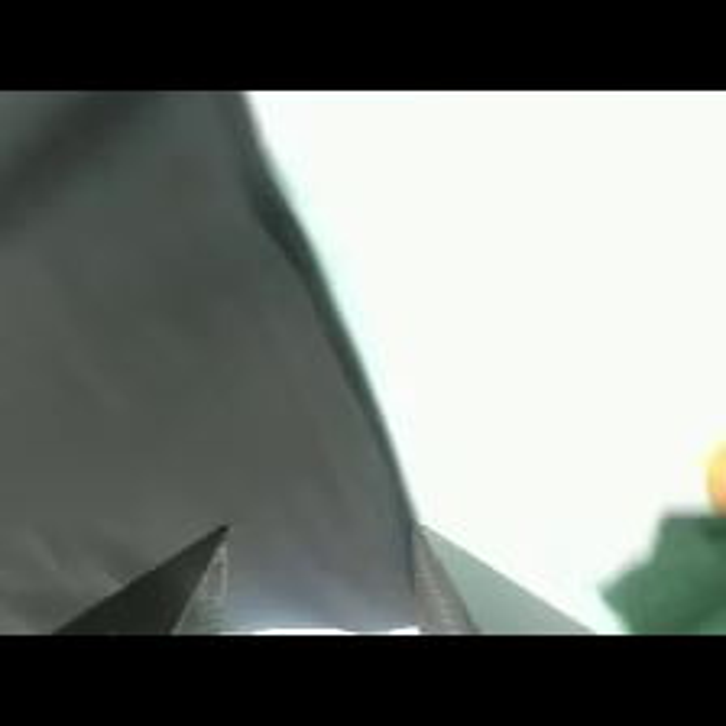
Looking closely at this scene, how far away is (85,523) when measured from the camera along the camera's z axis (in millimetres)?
349

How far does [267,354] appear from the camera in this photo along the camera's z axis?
26.2cm

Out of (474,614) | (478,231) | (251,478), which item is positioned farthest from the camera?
(251,478)

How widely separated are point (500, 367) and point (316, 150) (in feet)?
0.280

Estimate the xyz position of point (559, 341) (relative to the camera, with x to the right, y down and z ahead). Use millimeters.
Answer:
(68, -17, 208)

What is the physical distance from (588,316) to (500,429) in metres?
0.045

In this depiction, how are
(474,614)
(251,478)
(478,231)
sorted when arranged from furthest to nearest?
(251,478), (478,231), (474,614)

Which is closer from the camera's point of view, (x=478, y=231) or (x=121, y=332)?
(x=478, y=231)

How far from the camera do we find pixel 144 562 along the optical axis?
0.348 metres

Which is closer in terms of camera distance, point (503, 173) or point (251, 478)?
point (503, 173)

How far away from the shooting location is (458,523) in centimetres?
25.0

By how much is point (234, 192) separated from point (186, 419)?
0.310ft

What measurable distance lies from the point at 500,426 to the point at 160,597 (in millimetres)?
124

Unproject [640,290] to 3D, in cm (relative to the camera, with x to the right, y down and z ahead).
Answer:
(8.4, -2.9, 19.3)

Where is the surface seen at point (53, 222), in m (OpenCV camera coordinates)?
(-0.101, -0.070, 0.286)

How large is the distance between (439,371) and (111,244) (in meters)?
0.132

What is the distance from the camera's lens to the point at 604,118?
182mm

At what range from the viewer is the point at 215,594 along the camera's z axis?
17.6 centimetres

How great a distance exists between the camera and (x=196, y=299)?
0.877 ft

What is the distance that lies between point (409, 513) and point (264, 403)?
6.6 cm

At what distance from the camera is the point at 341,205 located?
226 mm

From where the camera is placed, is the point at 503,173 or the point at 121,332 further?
the point at 121,332

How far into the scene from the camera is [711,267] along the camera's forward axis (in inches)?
7.19
